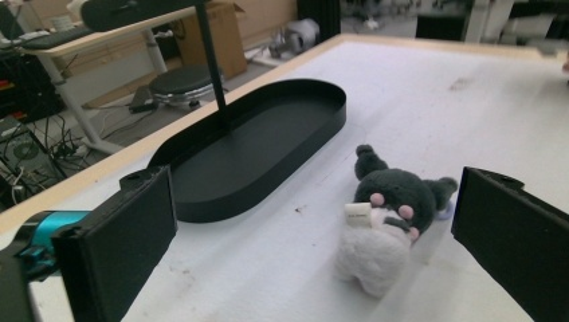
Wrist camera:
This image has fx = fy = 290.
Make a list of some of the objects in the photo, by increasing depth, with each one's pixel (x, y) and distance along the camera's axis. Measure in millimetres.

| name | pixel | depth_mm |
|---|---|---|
| grey and white plush toy | [391, 209] | 210 |
| black oval tray | [228, 161] | 366 |
| wooden desk | [430, 109] | 403 |
| black stool | [181, 86] | 1131 |
| black computer tower | [28, 169] | 1344 |
| wooden desk | [75, 91] | 1523 |
| black computer tower | [438, 26] | 1904 |
| cardboard box | [227, 43] | 2244 |

